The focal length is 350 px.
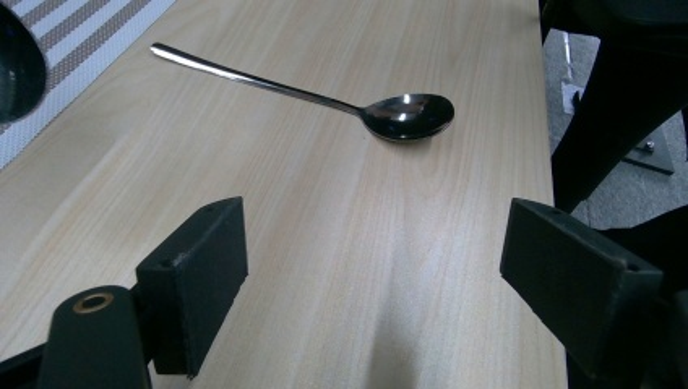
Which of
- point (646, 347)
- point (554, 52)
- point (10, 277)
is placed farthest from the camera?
point (554, 52)

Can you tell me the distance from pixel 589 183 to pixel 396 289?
13.49 inches

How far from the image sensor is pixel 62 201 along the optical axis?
15.7cm

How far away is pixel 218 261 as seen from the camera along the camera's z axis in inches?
3.22

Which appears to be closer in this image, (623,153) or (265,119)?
(265,119)

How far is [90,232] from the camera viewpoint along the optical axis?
0.497 feet

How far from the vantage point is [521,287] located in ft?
0.29

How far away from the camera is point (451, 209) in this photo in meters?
0.18

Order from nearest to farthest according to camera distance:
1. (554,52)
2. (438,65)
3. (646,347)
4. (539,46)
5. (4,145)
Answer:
(646,347), (4,145), (438,65), (539,46), (554,52)

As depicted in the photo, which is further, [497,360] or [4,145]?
[4,145]

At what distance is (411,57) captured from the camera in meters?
0.24

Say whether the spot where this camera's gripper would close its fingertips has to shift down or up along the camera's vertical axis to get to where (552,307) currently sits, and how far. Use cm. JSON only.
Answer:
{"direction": "down", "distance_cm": 1.8}

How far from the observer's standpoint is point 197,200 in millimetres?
166

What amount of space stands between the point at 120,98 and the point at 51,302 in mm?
112

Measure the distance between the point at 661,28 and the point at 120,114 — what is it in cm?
32.7

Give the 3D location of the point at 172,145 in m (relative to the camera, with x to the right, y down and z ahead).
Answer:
(-0.088, -0.026, 0.181)

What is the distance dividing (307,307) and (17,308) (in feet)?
0.36

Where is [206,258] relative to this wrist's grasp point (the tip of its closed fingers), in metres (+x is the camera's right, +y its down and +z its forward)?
(-0.039, 0.006, -0.037)

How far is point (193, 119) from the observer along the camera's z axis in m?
0.19

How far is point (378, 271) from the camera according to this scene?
15.7cm

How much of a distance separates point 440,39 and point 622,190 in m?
1.10

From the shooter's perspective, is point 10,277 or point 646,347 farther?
point 10,277

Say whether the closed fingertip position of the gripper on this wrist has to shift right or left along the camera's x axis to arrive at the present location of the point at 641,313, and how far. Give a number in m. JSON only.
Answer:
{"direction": "right", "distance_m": 0.043}

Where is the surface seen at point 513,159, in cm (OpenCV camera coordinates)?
(9.7, -2.0, 20.1)

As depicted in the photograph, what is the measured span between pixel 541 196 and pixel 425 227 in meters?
0.07

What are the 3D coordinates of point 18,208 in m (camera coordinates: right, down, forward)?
(-0.143, 0.006, 0.154)

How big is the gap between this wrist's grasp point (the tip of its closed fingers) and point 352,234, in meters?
0.05
